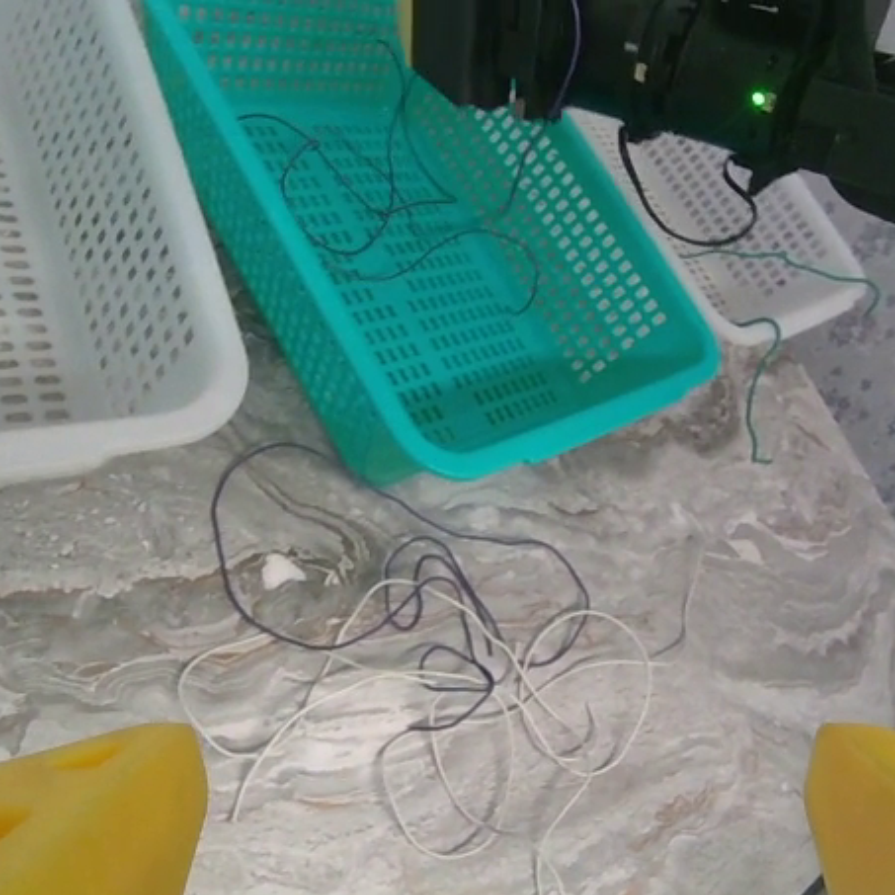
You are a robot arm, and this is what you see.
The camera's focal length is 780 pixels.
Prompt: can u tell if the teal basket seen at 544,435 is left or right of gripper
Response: Right.

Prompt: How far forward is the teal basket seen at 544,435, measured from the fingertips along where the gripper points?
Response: Around 28.1 cm.

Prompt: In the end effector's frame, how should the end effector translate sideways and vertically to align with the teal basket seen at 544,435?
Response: 2.0 cm right and 7.4 cm down.

